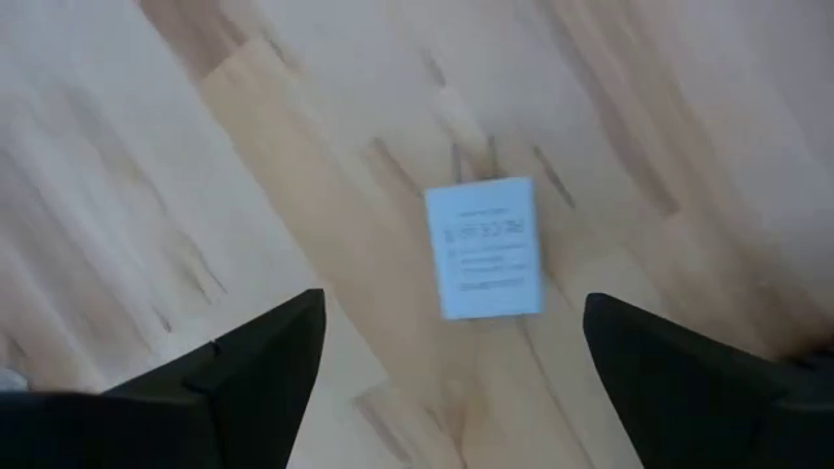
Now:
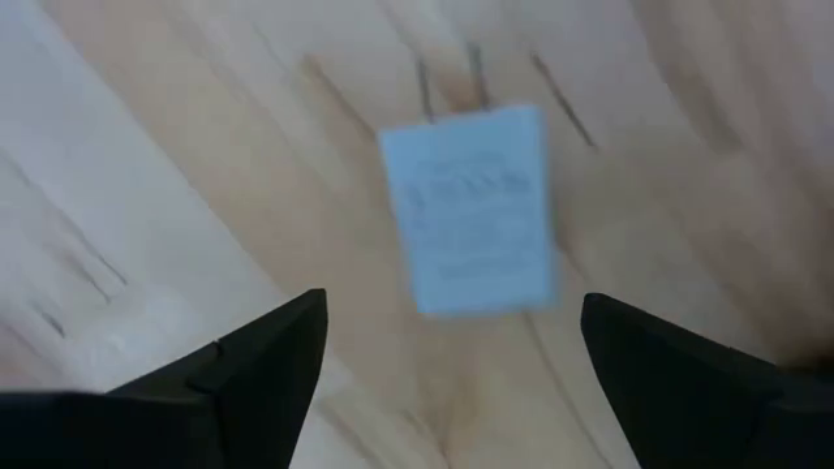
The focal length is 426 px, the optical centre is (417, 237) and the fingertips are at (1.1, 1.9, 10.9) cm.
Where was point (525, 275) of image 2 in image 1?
[522, 292]
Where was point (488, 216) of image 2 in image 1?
[496, 250]
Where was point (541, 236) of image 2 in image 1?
[533, 265]
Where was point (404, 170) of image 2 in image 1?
[440, 216]
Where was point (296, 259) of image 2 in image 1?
[354, 278]
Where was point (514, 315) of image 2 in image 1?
[515, 328]
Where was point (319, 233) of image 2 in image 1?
[374, 259]
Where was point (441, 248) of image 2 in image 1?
[463, 270]
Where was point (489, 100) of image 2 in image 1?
[500, 173]
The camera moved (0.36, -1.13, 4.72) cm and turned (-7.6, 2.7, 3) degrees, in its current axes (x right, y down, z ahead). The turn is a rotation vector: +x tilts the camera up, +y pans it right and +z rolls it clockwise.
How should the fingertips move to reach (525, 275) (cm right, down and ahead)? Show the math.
In image 1: (522, 292)
Lens distortion: small
With the camera's turn undone = (522, 292) rotated by (7.6, -2.7, -3) degrees = (501, 230)
Shift in y = 230 - 275 = -45 px
Pixels from centre = 230 - 237 = -7 px
Depth = (focal length · move down - pixels from centre · move ahead) / shift = (426 · (-1.13) - (-7) · 4.72) / (-45) = (-481.38 - (-33.04)) / (-45) = -448.34 / (-45) = 10.0 cm
Right of the camera = (x - centre x) · depth / focal length = (525 - 417) · 10.0 / 426 = 2.5 cm
Down from the camera = (y - centre y) · depth / focal length = (275 - 237) · 10.0 / 426 = 0.9 cm
From the fingertips = (right, down, depth) - fingertips = (2.5, 0.9, 10.0) - (1.1, 1.9, 10.9) = (1.4, -1.0, -0.9) cm
Between the fingers? maybe
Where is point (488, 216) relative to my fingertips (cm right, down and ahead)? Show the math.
In image 1: (496, 250)
Lens distortion: small
With the camera's turn undone = (496, 250) rotated by (7.6, -2.7, -3) degrees = (475, 190)
Shift in y = 190 - 216 = -26 px
Pixels from centre = 190 - 237 = -47 px
Depth = (focal length · move down - pixels from centre · move ahead) / shift = (426 · (-1.13) - (-47) · 4.72) / (-26) = (-481.38 - (-221.84)) / (-26) = -259.54 / (-26) = 10.0 cm
Right of the camera = (x - centre x) · depth / focal length = (488 - 417) · 10.0 / 426 = 1.7 cm
Down from the camera = (y - centre y) · depth / focal length = (216 - 237) · 10.0 / 426 = -0.5 cm
From the fingertips = (right, down, depth) - fingertips = (1.7, -0.5, 10.0) - (1.1, 1.9, 10.9) = (0.6, -2.4, -0.9) cm
Between the fingers? no
